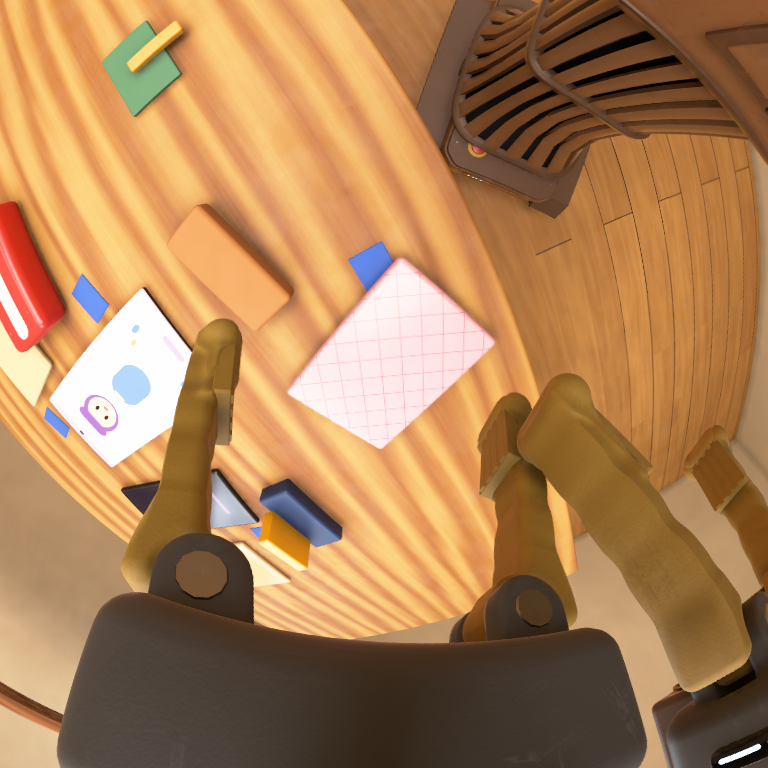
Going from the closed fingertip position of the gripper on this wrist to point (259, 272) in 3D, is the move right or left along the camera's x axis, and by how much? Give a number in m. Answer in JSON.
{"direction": "left", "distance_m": 0.098}

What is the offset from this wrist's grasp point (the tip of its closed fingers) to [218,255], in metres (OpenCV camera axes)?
(-0.133, -0.109, 0.124)

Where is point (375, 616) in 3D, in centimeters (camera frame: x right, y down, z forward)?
(-2.0, 55.2, 71.0)

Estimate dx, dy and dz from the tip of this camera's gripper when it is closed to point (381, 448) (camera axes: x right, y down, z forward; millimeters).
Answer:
(2, 74, 266)

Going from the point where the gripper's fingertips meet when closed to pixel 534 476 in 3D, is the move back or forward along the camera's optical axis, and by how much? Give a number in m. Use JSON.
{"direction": "back", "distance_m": 0.035}

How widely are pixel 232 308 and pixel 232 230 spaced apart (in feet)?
0.23

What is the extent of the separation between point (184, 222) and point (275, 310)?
114 mm

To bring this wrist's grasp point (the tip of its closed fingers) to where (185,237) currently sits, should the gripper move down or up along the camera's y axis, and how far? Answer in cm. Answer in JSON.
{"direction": "up", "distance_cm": 12.5}

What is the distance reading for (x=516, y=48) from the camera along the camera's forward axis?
368 mm

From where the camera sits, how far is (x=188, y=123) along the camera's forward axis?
21.4 centimetres

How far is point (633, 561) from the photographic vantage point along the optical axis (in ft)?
0.20

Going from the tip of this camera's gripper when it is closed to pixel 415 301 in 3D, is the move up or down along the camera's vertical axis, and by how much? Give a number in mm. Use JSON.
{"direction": "up", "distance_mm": 74}

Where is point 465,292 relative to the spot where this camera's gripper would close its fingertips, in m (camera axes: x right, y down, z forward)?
(0.082, -0.087, 0.181)

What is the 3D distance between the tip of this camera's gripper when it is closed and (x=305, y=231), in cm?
20.5

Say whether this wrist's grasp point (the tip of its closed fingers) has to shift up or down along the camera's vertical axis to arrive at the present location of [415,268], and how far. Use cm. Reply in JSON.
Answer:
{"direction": "up", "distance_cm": 10.1}

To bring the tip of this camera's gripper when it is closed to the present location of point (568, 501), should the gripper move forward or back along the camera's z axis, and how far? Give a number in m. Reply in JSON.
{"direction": "back", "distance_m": 0.054}

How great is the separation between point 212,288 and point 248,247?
0.05 meters

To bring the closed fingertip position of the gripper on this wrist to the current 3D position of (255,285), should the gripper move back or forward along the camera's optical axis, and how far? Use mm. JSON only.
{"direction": "forward", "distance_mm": 141}

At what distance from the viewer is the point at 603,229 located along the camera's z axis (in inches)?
36.15

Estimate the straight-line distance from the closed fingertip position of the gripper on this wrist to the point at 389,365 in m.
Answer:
0.21
